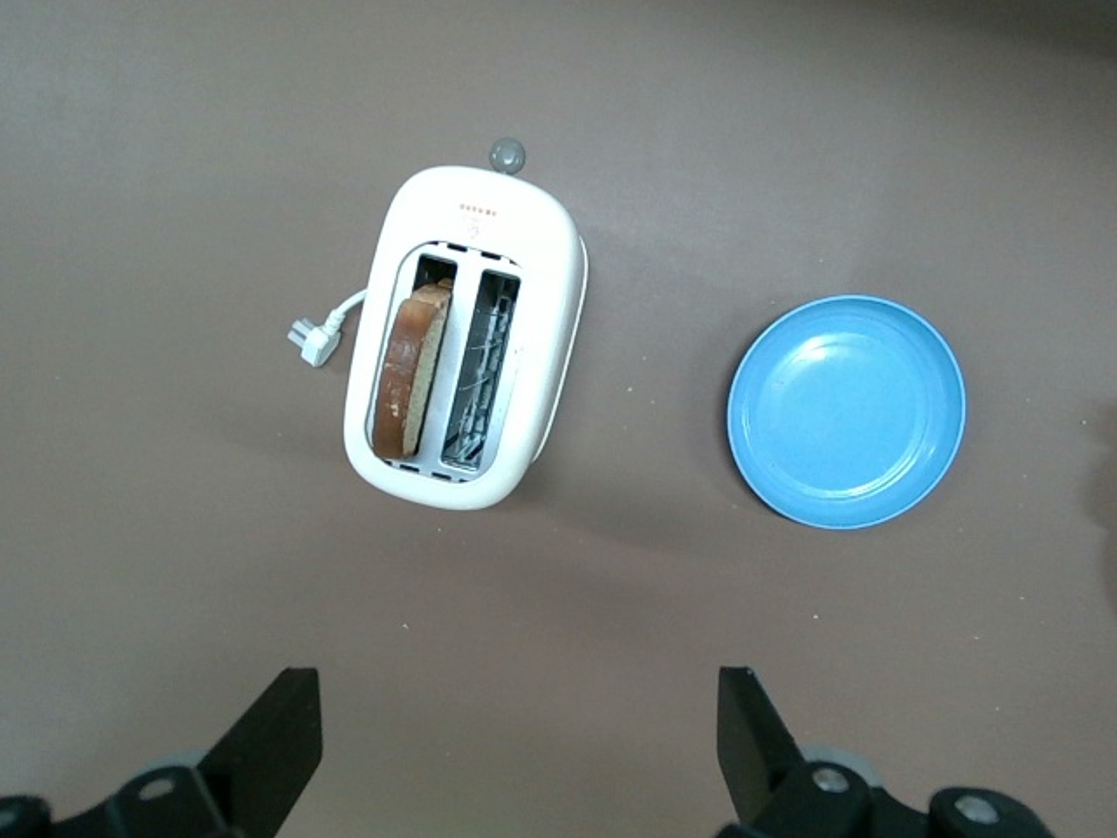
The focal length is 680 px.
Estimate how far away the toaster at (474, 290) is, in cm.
43.7
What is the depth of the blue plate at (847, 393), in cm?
56.5
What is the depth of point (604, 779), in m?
0.649
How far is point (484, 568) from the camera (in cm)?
62.4
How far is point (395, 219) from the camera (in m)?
0.427
